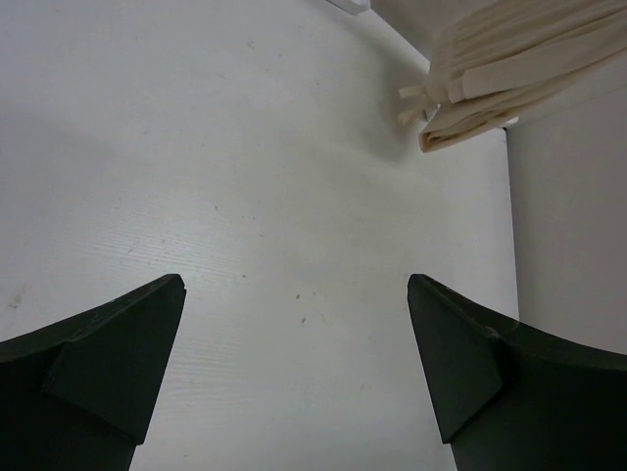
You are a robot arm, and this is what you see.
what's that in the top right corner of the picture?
it's a piece of beige cloth, folded and bunched up, maybe a garment.

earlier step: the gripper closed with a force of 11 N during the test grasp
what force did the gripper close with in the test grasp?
it closed with a force of 11 N.

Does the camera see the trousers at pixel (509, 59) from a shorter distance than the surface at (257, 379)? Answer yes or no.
no

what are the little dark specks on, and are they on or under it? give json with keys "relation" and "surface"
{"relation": "on", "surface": "white flat surface"}

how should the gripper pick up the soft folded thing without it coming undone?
pinch all the layers together, lift slowly

